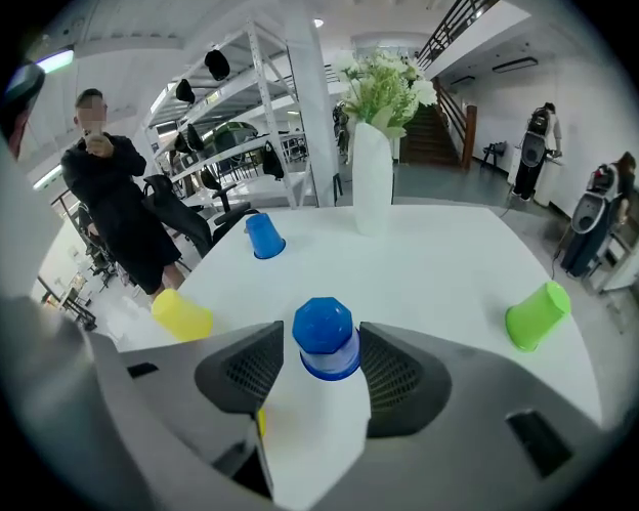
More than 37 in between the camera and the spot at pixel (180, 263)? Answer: yes
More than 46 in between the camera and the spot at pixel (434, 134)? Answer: yes
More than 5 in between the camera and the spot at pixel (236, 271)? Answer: yes
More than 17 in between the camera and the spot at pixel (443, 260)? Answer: no
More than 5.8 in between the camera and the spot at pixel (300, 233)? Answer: yes
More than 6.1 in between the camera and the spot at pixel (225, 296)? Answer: yes
